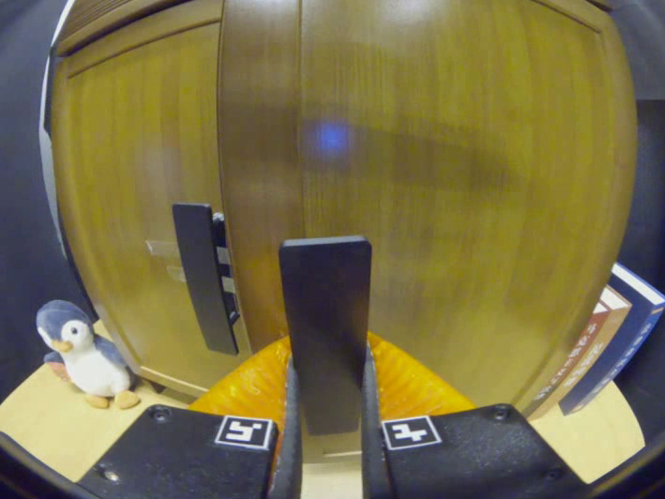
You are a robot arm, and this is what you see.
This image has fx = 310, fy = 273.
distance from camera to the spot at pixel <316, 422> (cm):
13
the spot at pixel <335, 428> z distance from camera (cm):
13
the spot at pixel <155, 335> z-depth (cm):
31
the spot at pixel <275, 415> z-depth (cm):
8
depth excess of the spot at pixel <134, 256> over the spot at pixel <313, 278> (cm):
15
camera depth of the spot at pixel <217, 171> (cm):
20
